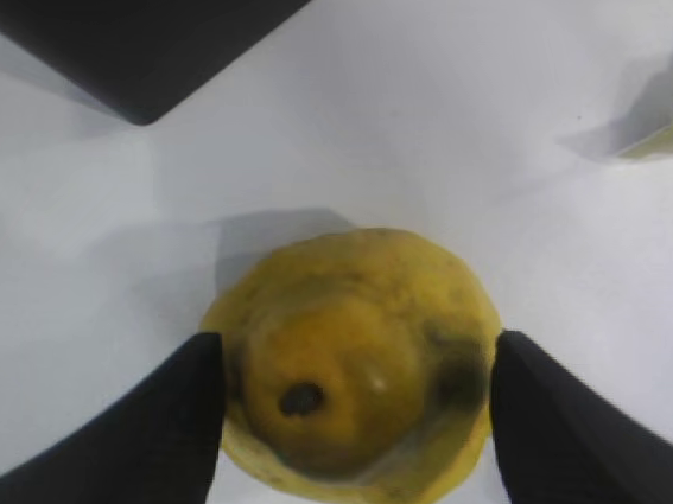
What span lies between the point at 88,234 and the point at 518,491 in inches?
5.04

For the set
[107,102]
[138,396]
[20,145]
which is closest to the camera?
[138,396]

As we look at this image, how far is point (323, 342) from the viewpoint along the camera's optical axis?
10.4 cm

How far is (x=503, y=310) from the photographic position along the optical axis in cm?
18.0

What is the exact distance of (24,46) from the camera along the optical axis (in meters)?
0.095

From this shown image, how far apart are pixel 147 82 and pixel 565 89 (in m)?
0.123

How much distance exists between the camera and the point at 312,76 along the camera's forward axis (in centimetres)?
17.1

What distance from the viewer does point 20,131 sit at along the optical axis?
16.4cm

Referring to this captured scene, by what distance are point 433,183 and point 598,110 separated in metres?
0.057

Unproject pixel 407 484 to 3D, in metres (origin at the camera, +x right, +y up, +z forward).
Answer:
(0.015, -0.047, 0.122)

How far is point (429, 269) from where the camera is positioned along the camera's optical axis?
13.0 cm

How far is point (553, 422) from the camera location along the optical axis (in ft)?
0.299

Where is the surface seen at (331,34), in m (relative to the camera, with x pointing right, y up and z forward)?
(-0.001, 0.065, 0.171)

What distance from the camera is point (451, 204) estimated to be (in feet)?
0.580

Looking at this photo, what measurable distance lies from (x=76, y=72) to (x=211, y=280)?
0.241ft

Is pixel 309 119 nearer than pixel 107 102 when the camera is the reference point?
No

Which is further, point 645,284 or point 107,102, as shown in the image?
point 645,284

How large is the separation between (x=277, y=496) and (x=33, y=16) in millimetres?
143

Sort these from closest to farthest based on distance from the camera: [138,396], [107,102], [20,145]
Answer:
1. [138,396]
2. [107,102]
3. [20,145]

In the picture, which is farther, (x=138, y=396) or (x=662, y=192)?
(x=662, y=192)

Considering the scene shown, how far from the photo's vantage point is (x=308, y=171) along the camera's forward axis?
17.2 centimetres

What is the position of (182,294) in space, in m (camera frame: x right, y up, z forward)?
(-0.044, -0.012, 0.171)
